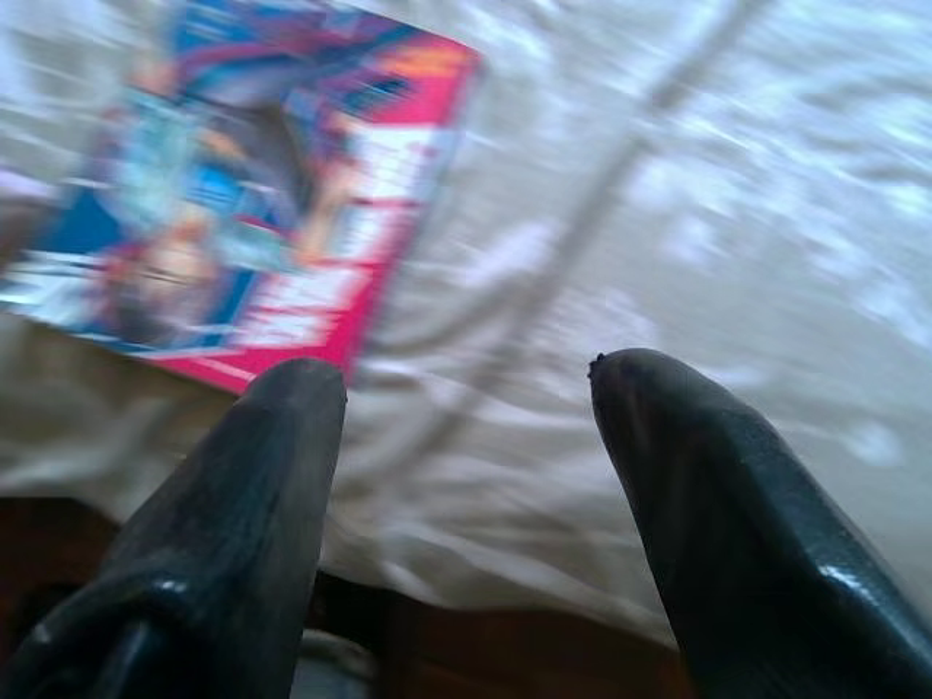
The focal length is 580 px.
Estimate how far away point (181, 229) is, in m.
0.29
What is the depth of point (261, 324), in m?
0.28
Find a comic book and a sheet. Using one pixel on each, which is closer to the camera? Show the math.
Comic book: at (254, 188), depth ≈ 30.1 cm
Sheet: at (690, 181), depth ≈ 35.6 cm
Comparison: 30.1 < 35.6
Closer to the camera: comic book
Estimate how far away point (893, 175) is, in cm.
37.7
